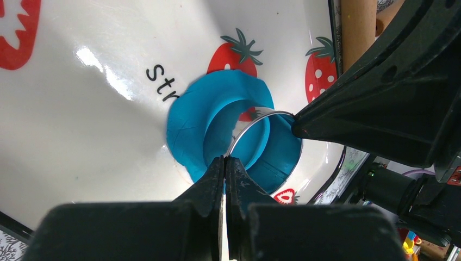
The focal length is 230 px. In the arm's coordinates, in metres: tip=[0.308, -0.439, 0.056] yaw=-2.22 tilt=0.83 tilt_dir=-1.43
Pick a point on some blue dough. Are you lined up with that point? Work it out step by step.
Blue dough: pixel (228, 92)
Where the gripper would land if lowered straight down: (203, 147)
Error right in the image ≈ 0.025 m
Error up in the image ≈ 0.039 m
Image right, in the arm's axes = (cos(yaw), sin(yaw)) = (cos(-2.22), sin(-2.22)) = (-0.605, -0.797)
Image up, in the arm's axes = (-sin(yaw), cos(yaw)) = (0.797, -0.605)
Move = error right × image right + error up × image up = 0.025 × (-0.605, -0.797) + 0.039 × (0.797, -0.605) = (0.016, -0.044) m
New position = tip + move = (0.308, -0.439) + (0.016, -0.044) = (0.324, -0.483) m
Distance to move = √(0.016² + (-0.044)²) = 0.047 m
Lined up (within 0.02 m)? 0.047 ≥ 0.02, so no
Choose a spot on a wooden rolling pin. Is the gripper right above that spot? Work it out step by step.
Wooden rolling pin: pixel (351, 14)
Where the gripper would land if lowered straight down: (203, 147)
Error right in the image ≈ 0.166 m
Error up in the image ≈ 0.104 m
Image right, in the arm's axes = (cos(yaw), sin(yaw)) = (cos(-2.22), sin(-2.22)) = (-0.605, -0.797)
Image up, in the arm's axes = (-sin(yaw), cos(yaw)) = (0.797, -0.605)
Move = error right × image right + error up × image up = 0.166 × (-0.605, -0.797) + 0.104 × (0.797, -0.605) = (-0.018, -0.195) m
New position = tip + move = (0.308, -0.439) + (-0.018, -0.195) = (0.290, -0.634) m
Distance to move = √((-0.018)² + (-0.195)²) = 0.196 m
Lined up (within 0.02 m)? 0.196 ≥ 0.02, so no
